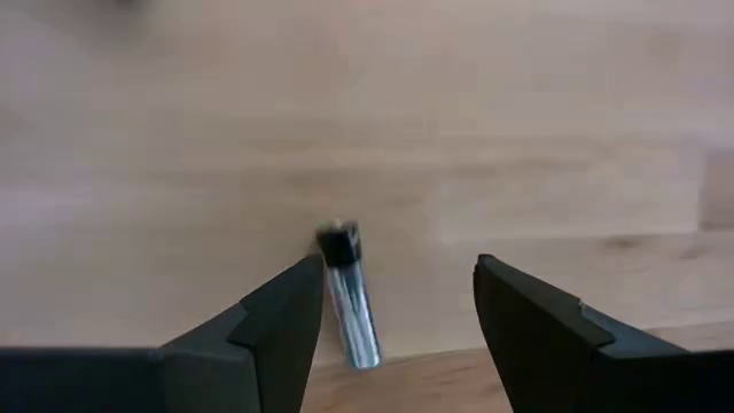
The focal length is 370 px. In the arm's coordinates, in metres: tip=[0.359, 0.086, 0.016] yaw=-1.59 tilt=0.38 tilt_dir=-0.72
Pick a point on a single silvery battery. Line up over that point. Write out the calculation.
Single silvery battery: pixel (349, 301)
Going straight down, the gripper lands at: (377, 256)
Gap right in the picture ≈ -0.012 m
Gap up in the picture ≈ -0.015 m
Picture right, in the arm's axes = (cos(yaw), sin(yaw)) = (cos(-1.59), sin(-1.59)) = (-0.019, -1.000)
Picture up, in the arm's axes = (-sin(yaw), cos(yaw)) = (1.000, -0.019)
Move = gap right · picture right + gap up · picture up = -0.012 · (-0.019, -1.000) + (-0.015) · (1.000, -0.019) = (-0.015, 0.012) m
Goal = tip + move = (0.359, 0.086) + (-0.015, 0.012) = (0.344, 0.098) m
Length of the move = √((-0.015)² + 0.012²) = 0.019 m
Already lined up (within 0.02 m)? 0.019 < 0.02, so yes
